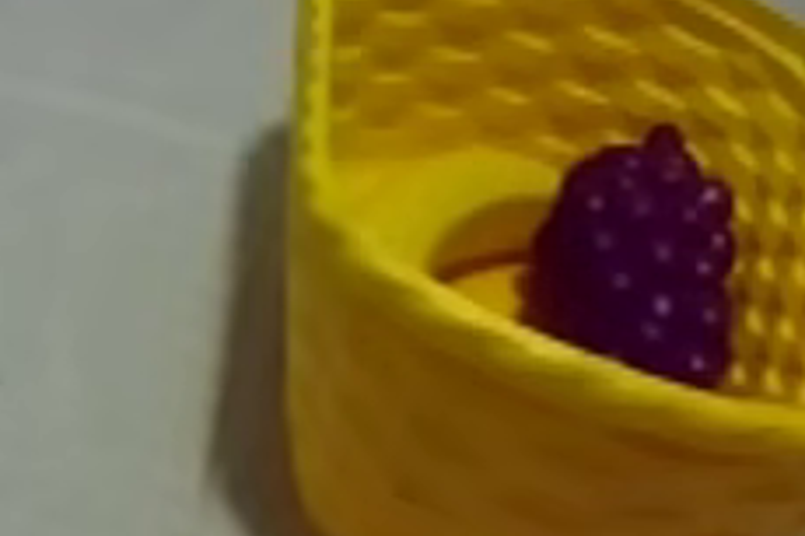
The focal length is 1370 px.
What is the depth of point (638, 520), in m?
0.291
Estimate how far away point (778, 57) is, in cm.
40.4
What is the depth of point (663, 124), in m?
0.423
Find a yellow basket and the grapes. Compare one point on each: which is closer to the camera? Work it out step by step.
Yellow basket: at (523, 467), depth: about 28.5 cm
Grapes: at (635, 257), depth: about 37.6 cm
Comparison: 28.5 < 37.6
Closer: yellow basket
